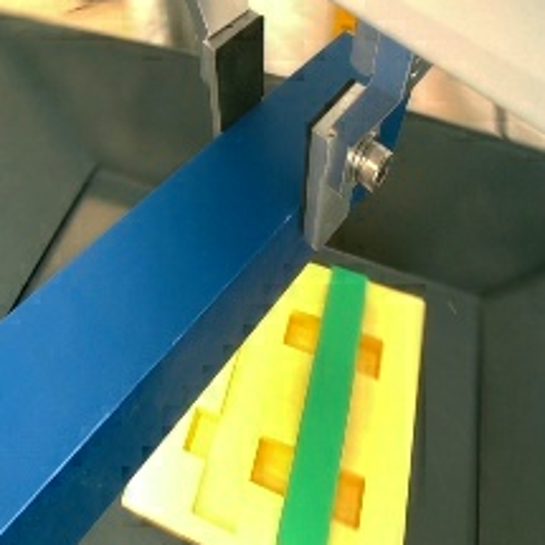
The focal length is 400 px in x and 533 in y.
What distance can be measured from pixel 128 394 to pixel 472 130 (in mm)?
388

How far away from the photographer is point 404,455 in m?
0.352

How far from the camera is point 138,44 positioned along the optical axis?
1.454 feet

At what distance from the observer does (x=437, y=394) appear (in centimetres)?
43.3

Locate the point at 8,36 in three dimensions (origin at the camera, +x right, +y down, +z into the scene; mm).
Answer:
(-332, -223, 477)

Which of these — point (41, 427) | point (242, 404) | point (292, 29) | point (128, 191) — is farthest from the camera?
point (128, 191)

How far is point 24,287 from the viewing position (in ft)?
1.567

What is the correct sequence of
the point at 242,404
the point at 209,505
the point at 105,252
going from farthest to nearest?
the point at 242,404 > the point at 209,505 > the point at 105,252

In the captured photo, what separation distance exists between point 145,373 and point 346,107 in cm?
7.4

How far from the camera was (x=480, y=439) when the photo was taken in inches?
16.03

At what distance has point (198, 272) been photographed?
0.365 ft

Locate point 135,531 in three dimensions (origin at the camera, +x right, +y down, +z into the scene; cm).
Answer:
(-13.0, 18.4, 37.0)

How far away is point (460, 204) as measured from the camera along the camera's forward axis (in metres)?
0.426

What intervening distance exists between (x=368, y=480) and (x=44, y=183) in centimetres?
47.1

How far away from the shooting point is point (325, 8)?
1.697 ft

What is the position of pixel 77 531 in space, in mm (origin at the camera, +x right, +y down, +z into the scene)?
(-53, 52, 105)

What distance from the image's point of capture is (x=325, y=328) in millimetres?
373

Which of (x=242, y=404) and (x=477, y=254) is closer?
(x=242, y=404)

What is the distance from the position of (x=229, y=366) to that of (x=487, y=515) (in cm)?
26.0

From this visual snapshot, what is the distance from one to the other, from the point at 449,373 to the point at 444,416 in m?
0.039

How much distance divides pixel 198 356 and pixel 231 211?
0.113 feet

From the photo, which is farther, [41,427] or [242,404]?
[242,404]

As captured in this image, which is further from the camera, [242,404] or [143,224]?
[242,404]
